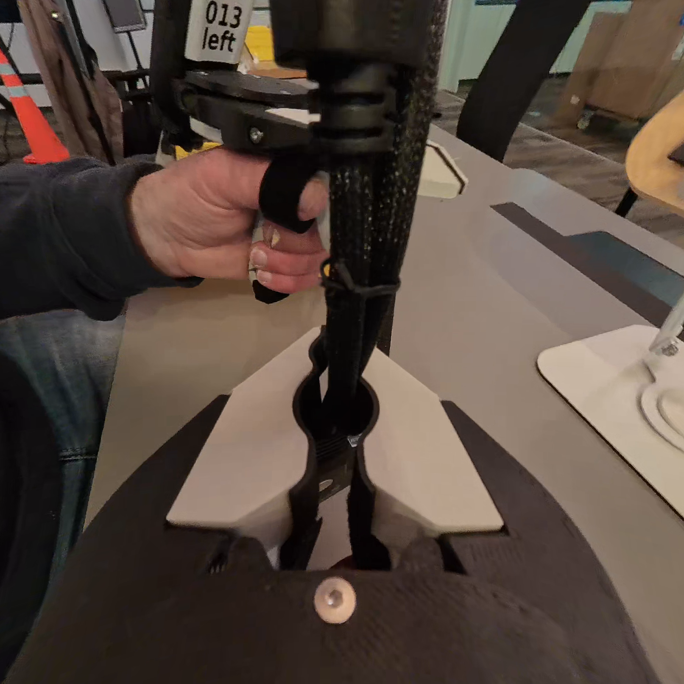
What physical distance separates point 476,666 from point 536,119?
4.733 m

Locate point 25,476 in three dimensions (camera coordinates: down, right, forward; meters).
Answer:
(0.109, -0.252, 0.258)

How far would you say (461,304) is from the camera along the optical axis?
0.420 meters

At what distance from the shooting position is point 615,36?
3.071 m

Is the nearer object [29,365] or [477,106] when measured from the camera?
[29,365]

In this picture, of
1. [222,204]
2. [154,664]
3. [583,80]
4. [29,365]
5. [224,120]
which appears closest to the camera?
[154,664]

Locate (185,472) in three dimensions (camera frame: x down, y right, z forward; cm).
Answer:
(2.8, -3.4, 7.0)

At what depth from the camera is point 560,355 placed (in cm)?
35.4

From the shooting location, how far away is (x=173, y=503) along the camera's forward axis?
64 millimetres

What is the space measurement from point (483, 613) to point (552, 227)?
0.642m

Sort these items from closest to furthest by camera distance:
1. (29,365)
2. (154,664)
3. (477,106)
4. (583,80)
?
(154,664), (29,365), (477,106), (583,80)

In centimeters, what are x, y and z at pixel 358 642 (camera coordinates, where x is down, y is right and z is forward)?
(4.0, 0.2, 4.3)

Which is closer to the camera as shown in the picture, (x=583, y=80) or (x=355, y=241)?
(x=355, y=241)

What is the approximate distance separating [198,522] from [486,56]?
19.890 feet

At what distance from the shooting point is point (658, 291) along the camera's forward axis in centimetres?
44.1

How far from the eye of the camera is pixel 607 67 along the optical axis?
3122 mm

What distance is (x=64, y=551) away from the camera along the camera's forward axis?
0.246 m

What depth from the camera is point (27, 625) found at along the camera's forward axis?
8.28 inches

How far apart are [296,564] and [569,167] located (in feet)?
11.132

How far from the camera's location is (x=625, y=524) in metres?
0.237

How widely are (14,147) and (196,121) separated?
432.3 cm

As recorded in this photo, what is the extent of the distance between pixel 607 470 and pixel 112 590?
0.333 meters
